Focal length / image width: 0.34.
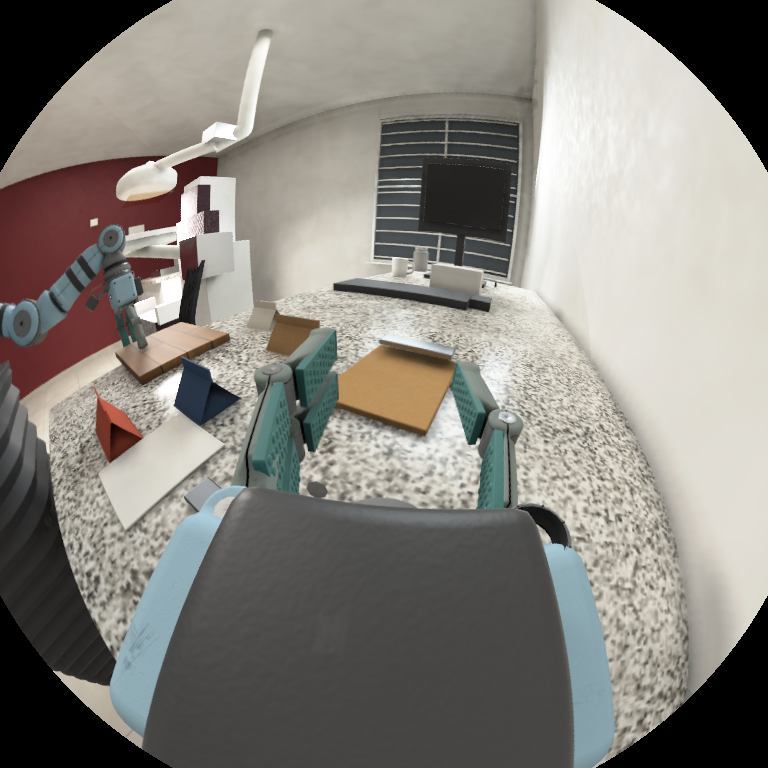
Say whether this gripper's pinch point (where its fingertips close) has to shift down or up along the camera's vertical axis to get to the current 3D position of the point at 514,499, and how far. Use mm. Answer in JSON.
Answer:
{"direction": "down", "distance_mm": 34}

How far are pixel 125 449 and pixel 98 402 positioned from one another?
0.266ft

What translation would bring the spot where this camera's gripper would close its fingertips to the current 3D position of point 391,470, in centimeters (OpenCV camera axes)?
(0.1, 6.6, 6.2)

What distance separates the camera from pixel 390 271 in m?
2.837

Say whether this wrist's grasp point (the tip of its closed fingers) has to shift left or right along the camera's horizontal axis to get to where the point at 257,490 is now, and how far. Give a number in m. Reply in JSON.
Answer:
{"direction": "left", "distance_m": 0.018}

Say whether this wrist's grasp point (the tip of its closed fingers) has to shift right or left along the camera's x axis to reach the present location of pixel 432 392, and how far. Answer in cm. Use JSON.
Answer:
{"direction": "right", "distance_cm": 4.7}

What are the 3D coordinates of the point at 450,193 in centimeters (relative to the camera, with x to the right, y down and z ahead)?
(31.7, -90.9, 100.5)

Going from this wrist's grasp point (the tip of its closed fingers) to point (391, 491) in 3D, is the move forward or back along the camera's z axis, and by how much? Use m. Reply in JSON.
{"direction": "forward", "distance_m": 0.045}

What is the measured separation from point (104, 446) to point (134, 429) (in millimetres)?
43

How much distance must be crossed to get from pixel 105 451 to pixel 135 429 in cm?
4.5

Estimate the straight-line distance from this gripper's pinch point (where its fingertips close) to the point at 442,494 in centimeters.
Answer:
9.7

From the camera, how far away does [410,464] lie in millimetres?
201

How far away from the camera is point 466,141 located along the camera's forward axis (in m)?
1.781

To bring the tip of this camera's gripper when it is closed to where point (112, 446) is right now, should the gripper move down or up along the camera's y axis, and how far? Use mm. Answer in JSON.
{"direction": "down", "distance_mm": 61}

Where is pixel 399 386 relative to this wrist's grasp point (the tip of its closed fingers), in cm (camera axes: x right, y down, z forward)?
(1.2, 0.2, 15.6)

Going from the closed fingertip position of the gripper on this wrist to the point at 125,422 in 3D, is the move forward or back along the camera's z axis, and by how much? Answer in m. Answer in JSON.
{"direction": "forward", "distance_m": 0.050}

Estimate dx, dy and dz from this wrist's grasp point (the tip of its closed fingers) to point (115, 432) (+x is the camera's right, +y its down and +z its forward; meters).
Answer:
(-0.271, 0.048, 0.029)

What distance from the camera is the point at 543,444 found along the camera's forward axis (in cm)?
22.2

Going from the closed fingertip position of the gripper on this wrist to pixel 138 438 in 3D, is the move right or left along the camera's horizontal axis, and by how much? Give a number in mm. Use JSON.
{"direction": "left", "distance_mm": 252}

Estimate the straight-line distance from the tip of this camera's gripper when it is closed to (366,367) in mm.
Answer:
194
